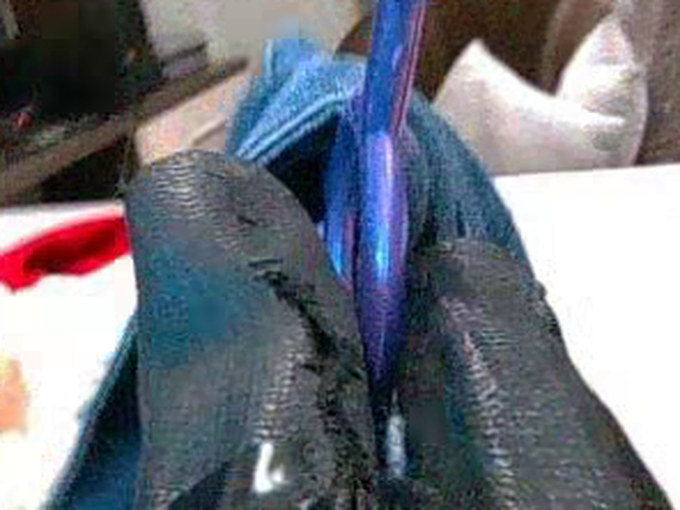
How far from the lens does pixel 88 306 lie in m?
0.68

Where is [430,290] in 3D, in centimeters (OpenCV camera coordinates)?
(0.8, 0.3, 8.2)

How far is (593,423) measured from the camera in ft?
0.22

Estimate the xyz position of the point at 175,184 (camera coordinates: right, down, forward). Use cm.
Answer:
(-1.5, -0.6, 8.3)

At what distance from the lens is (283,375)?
0.207 feet

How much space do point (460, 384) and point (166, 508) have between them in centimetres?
2.4

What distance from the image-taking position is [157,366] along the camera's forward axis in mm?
70

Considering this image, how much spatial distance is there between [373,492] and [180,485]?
0.01 m

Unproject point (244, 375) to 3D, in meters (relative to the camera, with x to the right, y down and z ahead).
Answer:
(-0.007, 0.008, 0.064)

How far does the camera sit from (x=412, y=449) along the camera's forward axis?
0.07m

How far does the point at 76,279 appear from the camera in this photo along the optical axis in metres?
0.84

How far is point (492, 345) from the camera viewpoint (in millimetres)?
73

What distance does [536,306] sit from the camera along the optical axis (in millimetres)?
80

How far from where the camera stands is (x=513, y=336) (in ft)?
0.24
